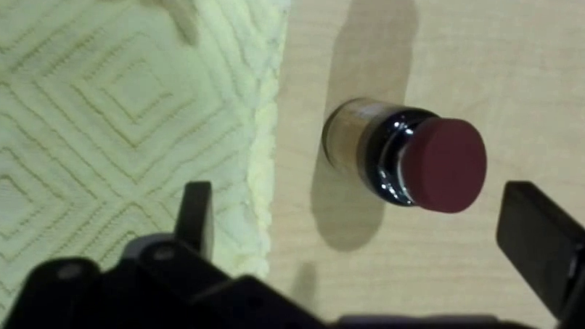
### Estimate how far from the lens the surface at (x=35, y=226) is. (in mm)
232 mm

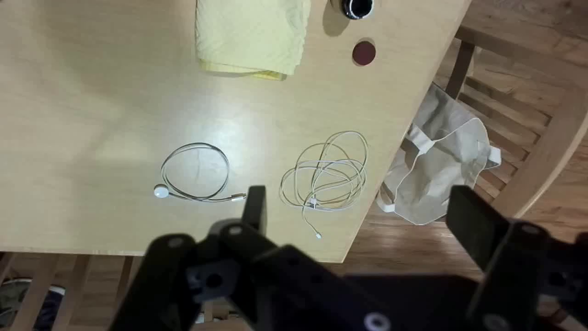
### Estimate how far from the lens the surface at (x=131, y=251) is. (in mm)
757 mm

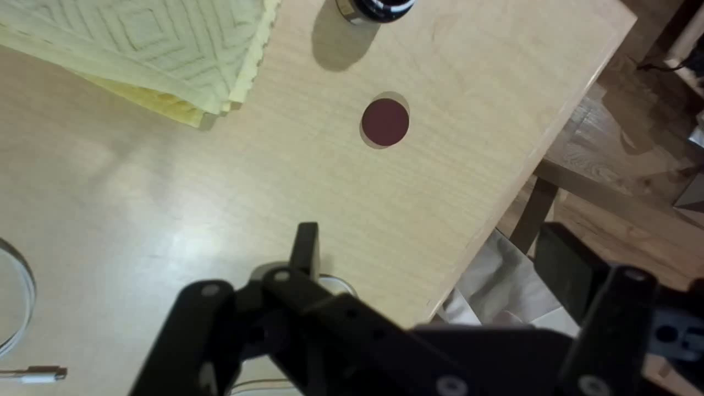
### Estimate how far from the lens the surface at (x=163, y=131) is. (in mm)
323 mm

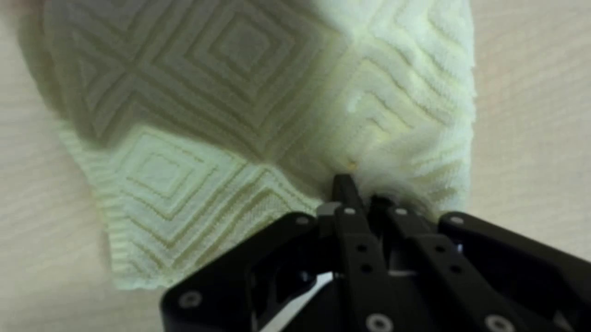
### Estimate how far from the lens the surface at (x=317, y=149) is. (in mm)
164 mm

